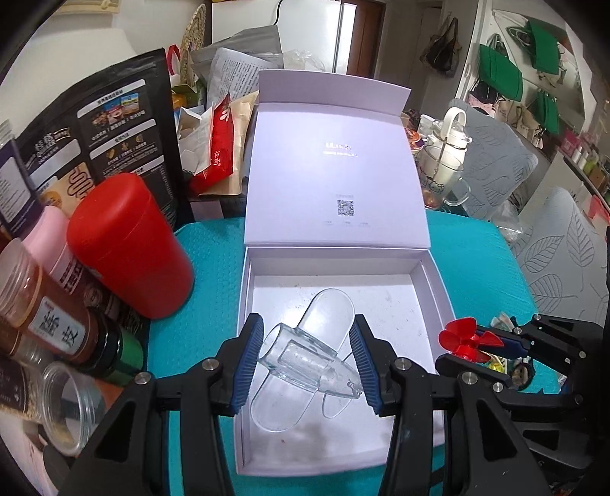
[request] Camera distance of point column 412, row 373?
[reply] approximately 7.0 cm
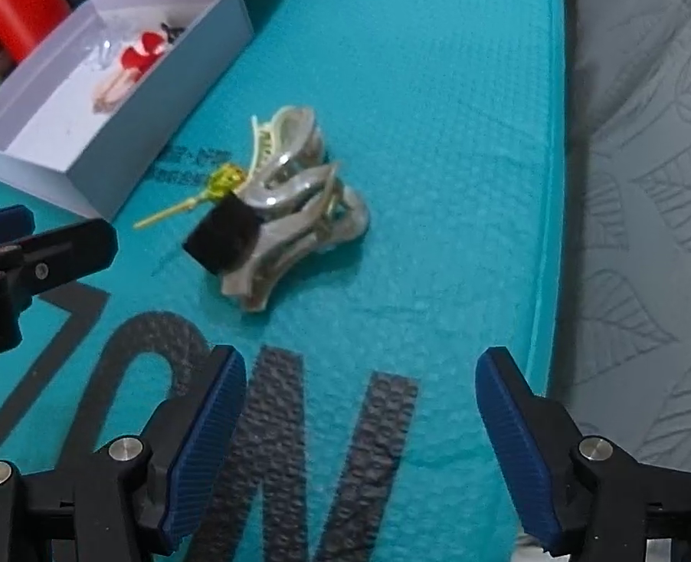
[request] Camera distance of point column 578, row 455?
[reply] approximately 7.5 cm
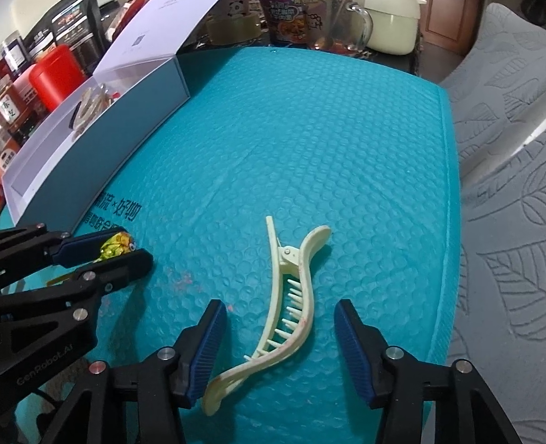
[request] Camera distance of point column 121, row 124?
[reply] approximately 18.4 cm
